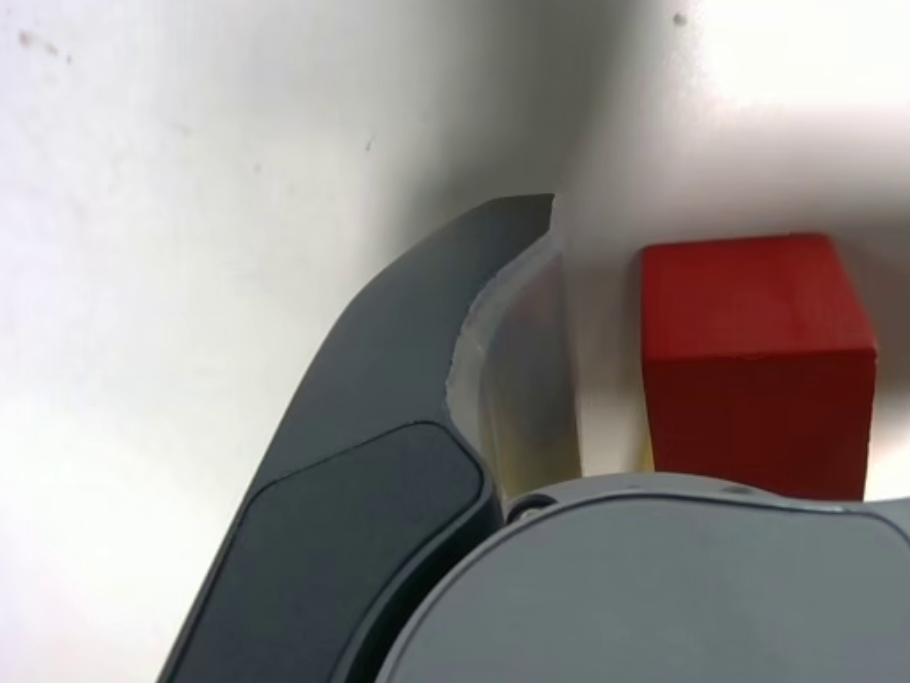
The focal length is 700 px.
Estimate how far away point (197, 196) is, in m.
0.158
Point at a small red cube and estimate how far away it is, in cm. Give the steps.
Location: (756, 361)
Opposite edges: (643, 367), (875, 367)
Span in the image = 875 - 643 = 232 px
Actual span ≈ 3.9 cm
Depth = focal length × actual span / span in the image = 700 × 3.9 / 232 = 11.8 cm
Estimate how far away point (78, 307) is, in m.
0.179
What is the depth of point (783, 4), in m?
0.125
